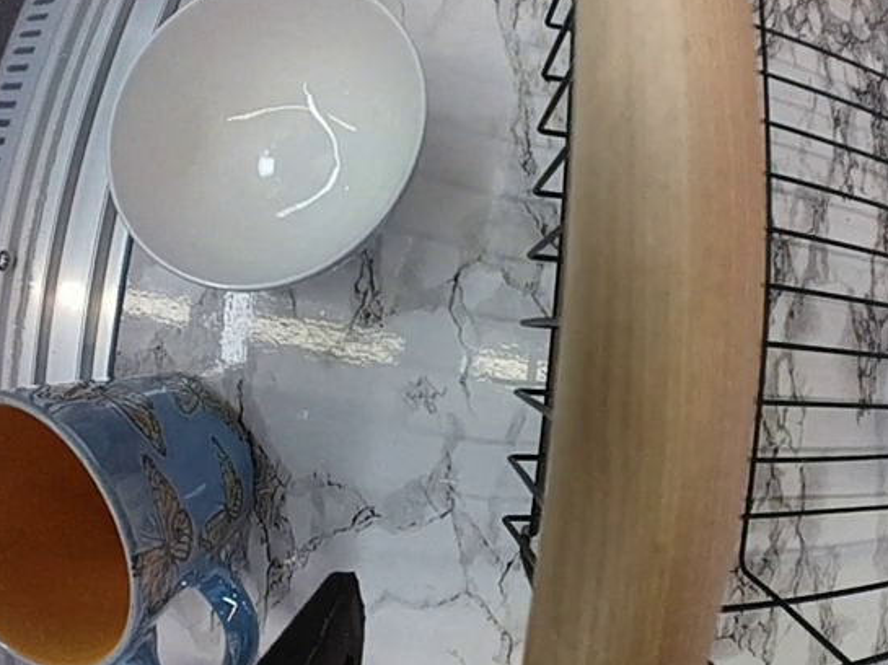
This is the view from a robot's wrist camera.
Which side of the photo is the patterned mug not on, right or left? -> Right.
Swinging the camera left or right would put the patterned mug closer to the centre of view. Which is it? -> Left.
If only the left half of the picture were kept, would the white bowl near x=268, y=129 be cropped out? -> No.
